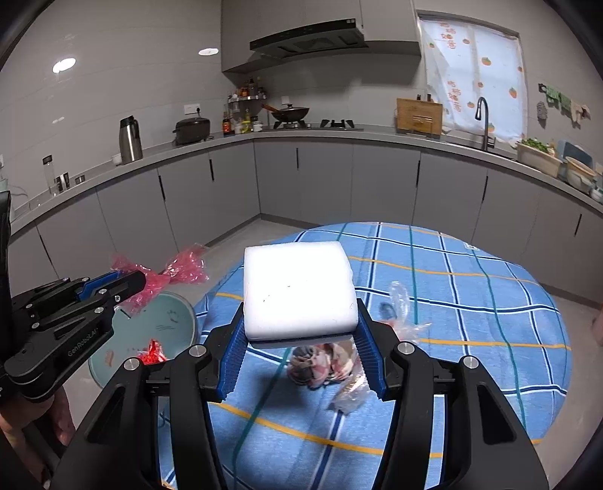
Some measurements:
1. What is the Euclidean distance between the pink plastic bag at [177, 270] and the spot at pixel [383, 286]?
About 30.1 centimetres, straight-line.
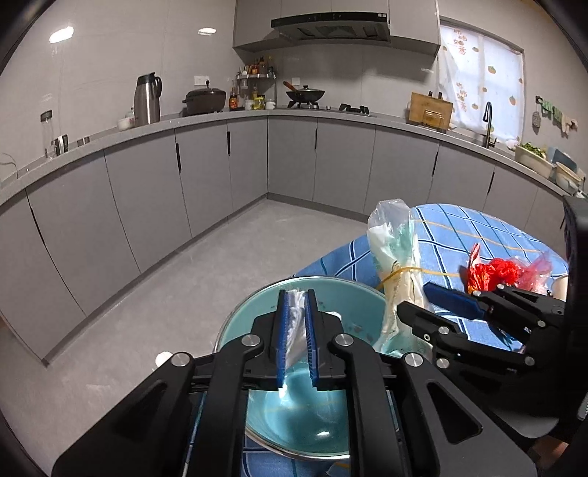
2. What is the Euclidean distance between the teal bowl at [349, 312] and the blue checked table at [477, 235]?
About 35.7 centimetres, straight-line.
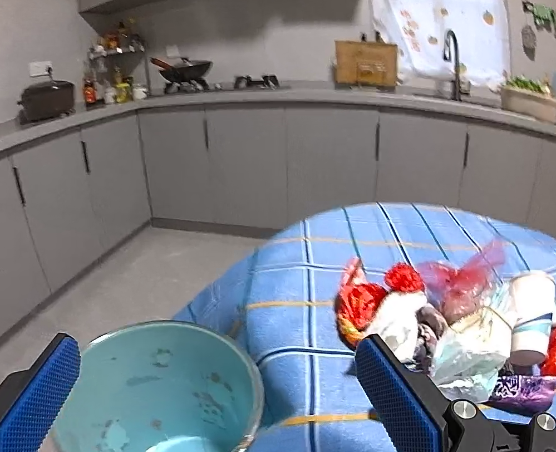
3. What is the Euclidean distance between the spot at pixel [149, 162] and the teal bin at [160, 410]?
About 162.6 centimetres, straight-line.
